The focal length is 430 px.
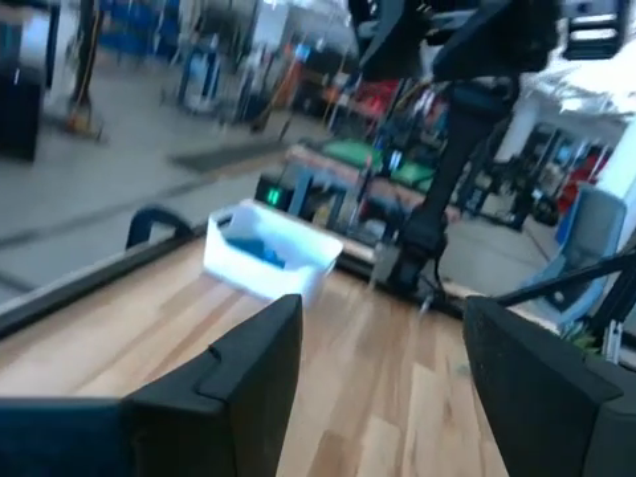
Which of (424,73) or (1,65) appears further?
(1,65)

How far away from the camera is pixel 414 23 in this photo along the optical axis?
27.6 cm

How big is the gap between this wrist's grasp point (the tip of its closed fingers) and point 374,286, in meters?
0.718

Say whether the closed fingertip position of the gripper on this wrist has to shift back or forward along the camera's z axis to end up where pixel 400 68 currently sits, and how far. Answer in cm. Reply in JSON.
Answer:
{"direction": "forward", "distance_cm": 16.5}

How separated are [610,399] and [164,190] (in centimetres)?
370.4

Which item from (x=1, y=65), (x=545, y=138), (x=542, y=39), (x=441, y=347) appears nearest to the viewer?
(x=542, y=39)

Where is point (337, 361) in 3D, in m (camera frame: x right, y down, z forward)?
(0.026, 0.163, 0.568)

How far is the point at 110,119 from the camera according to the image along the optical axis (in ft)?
15.601

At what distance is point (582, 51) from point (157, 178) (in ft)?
12.365

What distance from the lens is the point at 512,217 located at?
1.905 metres

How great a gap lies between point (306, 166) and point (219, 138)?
376.0 centimetres

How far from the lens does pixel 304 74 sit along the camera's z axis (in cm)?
489.1

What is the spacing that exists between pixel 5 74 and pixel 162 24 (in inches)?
97.95

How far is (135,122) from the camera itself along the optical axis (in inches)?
195.01

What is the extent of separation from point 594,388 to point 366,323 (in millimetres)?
632

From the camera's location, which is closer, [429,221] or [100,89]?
[429,221]

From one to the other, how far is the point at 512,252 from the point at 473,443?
408.0 cm

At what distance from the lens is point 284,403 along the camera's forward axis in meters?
0.085

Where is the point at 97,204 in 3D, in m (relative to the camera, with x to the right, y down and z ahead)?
(-1.439, -0.221, 2.921)

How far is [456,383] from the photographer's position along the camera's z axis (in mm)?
599

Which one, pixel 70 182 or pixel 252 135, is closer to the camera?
pixel 70 182

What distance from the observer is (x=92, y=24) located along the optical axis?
4057mm

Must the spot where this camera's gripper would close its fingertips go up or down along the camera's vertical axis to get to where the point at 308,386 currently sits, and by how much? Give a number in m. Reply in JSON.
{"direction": "down", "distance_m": 0.154}

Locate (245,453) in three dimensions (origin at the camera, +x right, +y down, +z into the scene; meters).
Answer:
(-0.010, 0.031, 0.063)

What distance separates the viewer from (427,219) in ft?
2.441

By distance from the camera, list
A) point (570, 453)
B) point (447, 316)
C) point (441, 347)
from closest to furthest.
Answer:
1. point (570, 453)
2. point (441, 347)
3. point (447, 316)

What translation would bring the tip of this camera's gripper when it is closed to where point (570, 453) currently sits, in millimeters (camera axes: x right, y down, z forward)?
(21, 13, -45)
